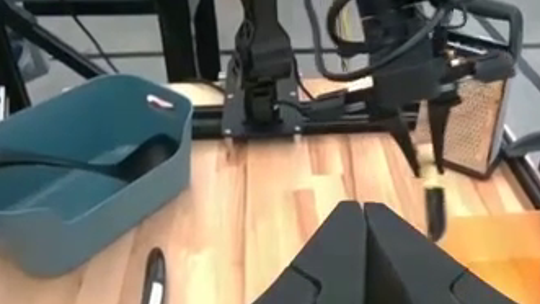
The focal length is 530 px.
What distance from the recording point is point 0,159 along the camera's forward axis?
2.080 feet

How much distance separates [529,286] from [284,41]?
0.453m

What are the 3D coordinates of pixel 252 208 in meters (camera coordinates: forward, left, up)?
(0.717, 0.022, -0.075)

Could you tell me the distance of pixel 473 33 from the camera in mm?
664

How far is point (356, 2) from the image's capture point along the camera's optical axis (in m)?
0.453

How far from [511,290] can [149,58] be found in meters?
2.785

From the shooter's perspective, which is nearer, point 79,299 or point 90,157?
point 79,299

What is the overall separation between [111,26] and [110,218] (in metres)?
3.090

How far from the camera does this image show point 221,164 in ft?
2.614

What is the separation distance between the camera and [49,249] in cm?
60.0

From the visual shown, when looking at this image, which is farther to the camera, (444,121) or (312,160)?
(312,160)

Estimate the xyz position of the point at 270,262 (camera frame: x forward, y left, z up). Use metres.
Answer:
(0.638, -0.002, -0.131)

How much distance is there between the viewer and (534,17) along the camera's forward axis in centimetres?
338.4

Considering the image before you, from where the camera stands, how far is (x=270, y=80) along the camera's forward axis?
0.799m

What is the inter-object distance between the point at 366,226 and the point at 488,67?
39.8cm

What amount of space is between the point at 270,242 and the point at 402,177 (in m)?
0.224

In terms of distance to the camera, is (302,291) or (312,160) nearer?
(302,291)

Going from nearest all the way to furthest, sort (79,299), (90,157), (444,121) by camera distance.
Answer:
1. (444,121)
2. (79,299)
3. (90,157)

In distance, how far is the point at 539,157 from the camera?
0.763 meters

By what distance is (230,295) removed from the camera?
0.601 meters

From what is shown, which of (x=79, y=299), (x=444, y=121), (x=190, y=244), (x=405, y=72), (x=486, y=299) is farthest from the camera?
(x=190, y=244)

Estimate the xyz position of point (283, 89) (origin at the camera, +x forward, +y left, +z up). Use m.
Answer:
(0.859, -0.023, 0.102)

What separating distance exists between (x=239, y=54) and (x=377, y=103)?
0.394 meters
